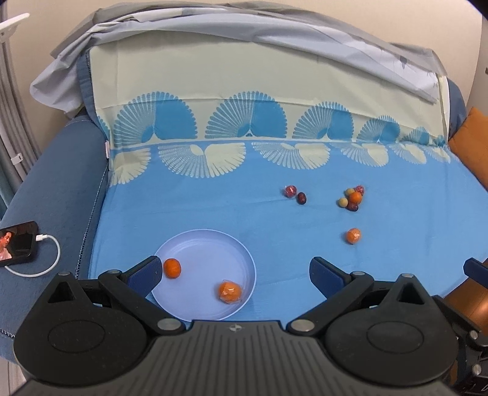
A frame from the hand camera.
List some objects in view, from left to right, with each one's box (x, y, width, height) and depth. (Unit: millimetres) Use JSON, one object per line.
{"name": "light purple round plate", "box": [152, 229, 104, 93], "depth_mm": 441}
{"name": "red wrapped candy", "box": [284, 185, 13, 13], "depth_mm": 576}

